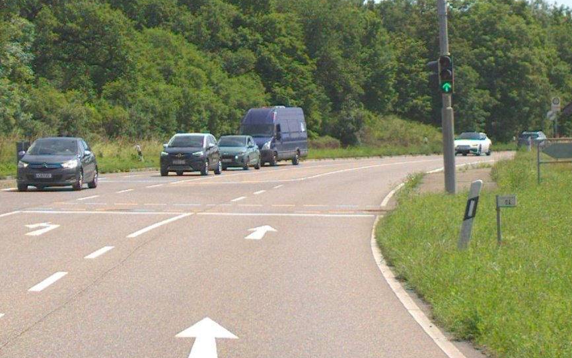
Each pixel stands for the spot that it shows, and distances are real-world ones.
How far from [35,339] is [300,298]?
5091 millimetres

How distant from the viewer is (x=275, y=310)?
2029 centimetres

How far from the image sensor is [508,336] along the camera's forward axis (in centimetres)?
1699

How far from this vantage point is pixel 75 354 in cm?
1602

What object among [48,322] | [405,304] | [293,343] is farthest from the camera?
[405,304]

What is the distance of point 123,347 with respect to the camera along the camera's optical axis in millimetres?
16549

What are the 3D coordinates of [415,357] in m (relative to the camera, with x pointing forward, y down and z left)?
(16.18, 1.26, -0.92)

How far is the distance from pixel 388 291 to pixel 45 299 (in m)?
3.85

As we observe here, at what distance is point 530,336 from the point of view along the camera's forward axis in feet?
50.1

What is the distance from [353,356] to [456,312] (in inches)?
137

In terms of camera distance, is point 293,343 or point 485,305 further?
point 485,305

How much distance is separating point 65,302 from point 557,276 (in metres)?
4.55

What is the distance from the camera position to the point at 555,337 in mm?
15407

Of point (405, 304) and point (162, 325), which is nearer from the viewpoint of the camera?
point (162, 325)

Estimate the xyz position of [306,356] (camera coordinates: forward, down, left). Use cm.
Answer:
(1618, 125, -15)

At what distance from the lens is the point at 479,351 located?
16.7 metres

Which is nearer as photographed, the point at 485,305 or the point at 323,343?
the point at 323,343

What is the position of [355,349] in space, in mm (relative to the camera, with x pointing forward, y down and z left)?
(16867, 1255, -510)

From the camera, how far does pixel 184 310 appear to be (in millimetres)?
20111

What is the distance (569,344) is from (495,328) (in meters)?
3.37

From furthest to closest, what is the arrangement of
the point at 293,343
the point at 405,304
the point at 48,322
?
1. the point at 405,304
2. the point at 48,322
3. the point at 293,343

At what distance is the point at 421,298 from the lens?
2203cm

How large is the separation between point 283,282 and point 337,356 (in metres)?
8.07
